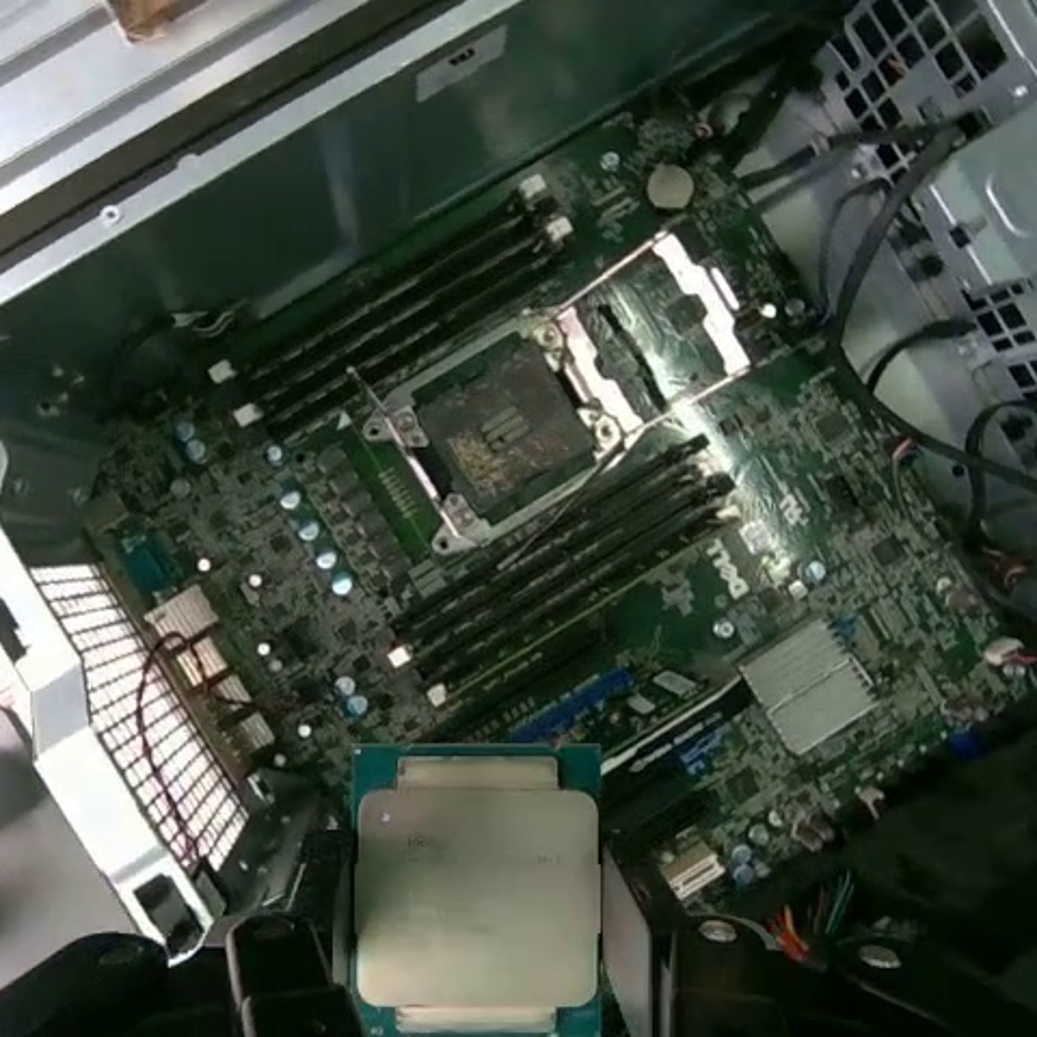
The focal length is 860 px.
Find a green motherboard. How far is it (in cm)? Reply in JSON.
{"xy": [485, 495], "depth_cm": 35.8}
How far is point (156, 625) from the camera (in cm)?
32.6
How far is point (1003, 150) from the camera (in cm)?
28.7
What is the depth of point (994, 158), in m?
0.287
